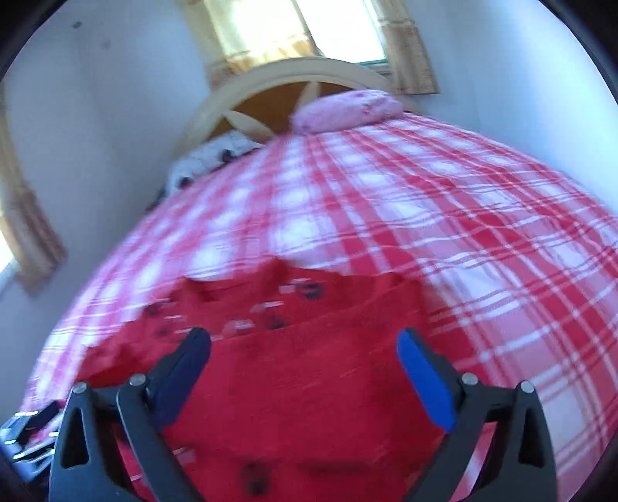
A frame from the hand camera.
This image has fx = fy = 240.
Guess how far the surface at (x=157, y=200) is from the lens.
I'd say 1711 mm.
ok so the surface at (x=273, y=206) and the surface at (x=233, y=276), which one is further away from the camera in this shot
The surface at (x=273, y=206), I'd say.
Please compute the straight-line distance between the surface at (x=447, y=182) and the surface at (x=233, y=276).
That's roughly 398 mm.
Checking: how far is the surface at (x=198, y=283) from my camera right now?
The camera is 328 mm from the surface at (x=198, y=283).
How do the surface at (x=447, y=182) and the surface at (x=153, y=157) compare, which is closer to the camera?
It looks like the surface at (x=447, y=182) is nearer.
How far back from the lens is the surface at (x=349, y=89)?
1230 mm.
